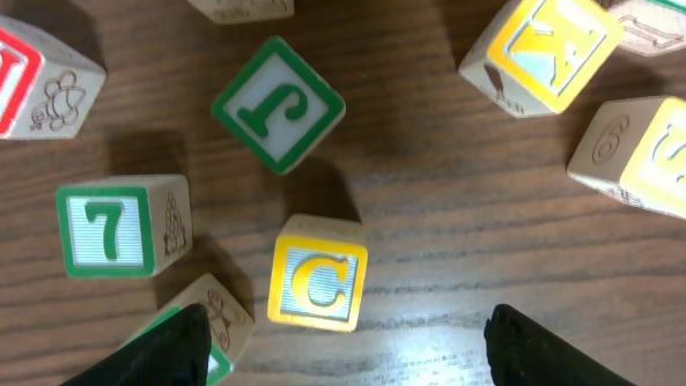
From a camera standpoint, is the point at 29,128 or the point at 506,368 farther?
the point at 29,128

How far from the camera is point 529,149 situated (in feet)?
0.47

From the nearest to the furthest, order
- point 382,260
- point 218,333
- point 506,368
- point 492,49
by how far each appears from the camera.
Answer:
point 506,368
point 492,49
point 218,333
point 382,260

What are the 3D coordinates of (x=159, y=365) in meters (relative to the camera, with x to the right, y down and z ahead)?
(-0.036, 0.034, 0.073)

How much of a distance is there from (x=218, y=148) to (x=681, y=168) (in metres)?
0.15

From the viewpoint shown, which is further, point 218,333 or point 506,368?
point 218,333

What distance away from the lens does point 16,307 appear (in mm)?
156

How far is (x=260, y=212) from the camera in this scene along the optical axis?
148mm

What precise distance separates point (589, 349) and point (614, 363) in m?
0.01

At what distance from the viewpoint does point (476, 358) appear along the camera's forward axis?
15.7cm

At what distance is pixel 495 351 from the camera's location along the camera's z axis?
0.09 meters

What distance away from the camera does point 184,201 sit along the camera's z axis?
0.469 ft

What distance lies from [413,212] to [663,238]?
0.10 meters

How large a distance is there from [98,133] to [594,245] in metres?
0.20

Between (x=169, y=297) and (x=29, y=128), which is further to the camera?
(x=169, y=297)

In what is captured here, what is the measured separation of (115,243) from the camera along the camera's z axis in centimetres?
11.9

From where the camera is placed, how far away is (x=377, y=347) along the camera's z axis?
6.15 inches

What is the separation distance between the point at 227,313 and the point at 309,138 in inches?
3.02

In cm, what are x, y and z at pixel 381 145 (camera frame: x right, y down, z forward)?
(1.5, -1.8, 14.3)

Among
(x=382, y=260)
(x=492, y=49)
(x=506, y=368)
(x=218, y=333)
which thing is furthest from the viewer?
(x=382, y=260)

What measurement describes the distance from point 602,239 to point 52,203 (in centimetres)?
21.9

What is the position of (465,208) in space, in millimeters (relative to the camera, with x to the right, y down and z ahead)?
(48, 6, 147)

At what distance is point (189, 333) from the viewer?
0.09 metres
